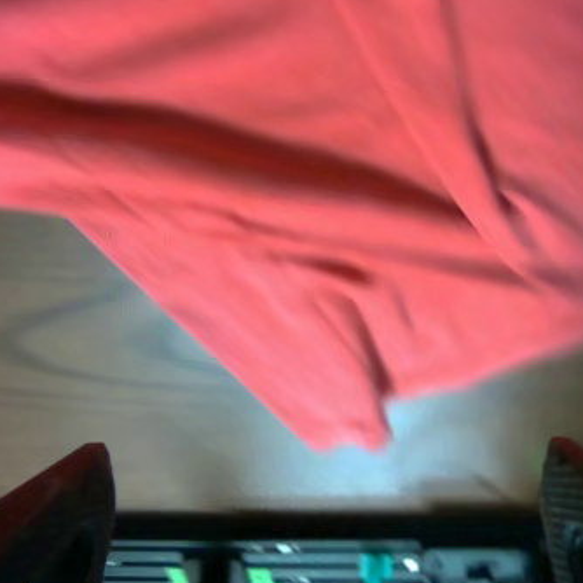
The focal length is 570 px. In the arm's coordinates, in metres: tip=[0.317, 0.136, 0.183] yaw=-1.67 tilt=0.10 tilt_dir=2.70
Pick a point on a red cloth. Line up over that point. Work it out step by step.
Red cloth: at (423, 170)
Going straight down, the gripper lands at: (339, 144)
Gap right in the picture ≈ 0.039 m
Gap up in the picture ≈ -0.012 m
Picture right, in the arm's axes = (cos(yaw), sin(yaw)) = (cos(-1.67), sin(-1.67)) = (-0.099, -0.995)
Picture up, in the arm's axes = (-sin(yaw), cos(yaw)) = (0.995, -0.099)
Move = gap right · picture right + gap up · picture up = 0.039 · (-0.099, -0.995) + (-0.012) · (0.995, -0.099) = (-0.016, -0.038) m
New position = tip + move = (0.317, 0.136) + (-0.016, -0.038) = (0.301, 0.098) m
Length of the move = √((-0.016)² + (-0.038)²) = 0.041 m
Lined up already (within 0.02 m)? 0.041 ≥ 0.02, so no
